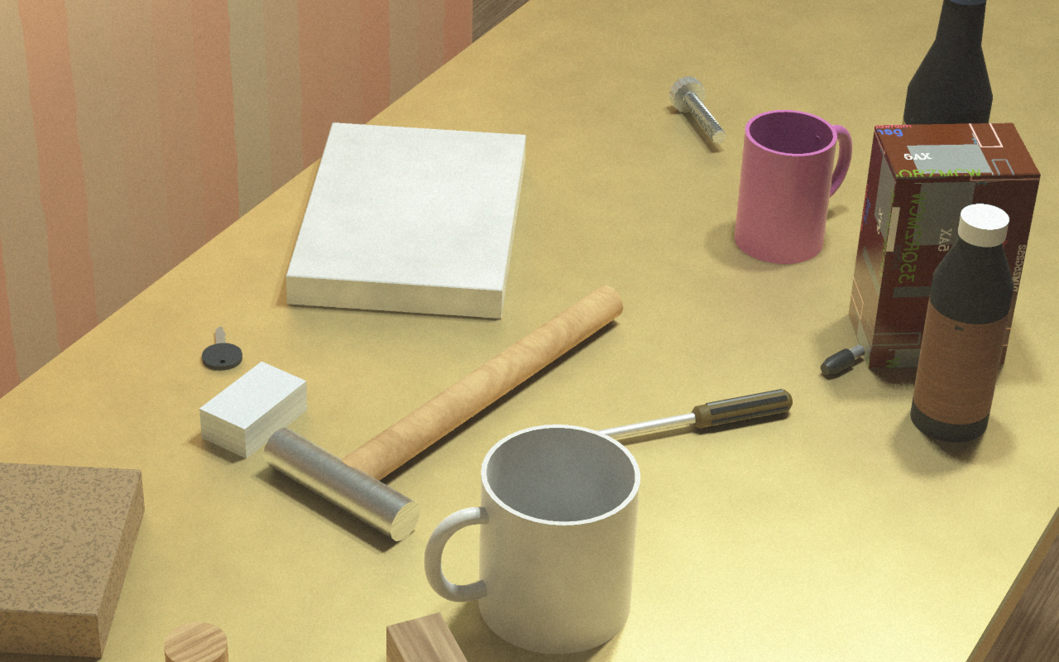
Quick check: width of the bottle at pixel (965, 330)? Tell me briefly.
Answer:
The bottle at pixel (965, 330) is approximately 5 cm in width.
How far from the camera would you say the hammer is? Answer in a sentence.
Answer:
From the look of it, the hammer is 139 cm from the camera.
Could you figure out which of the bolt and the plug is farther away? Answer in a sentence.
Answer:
Of the bolt and the plug, the one farther from the camera is the bolt.
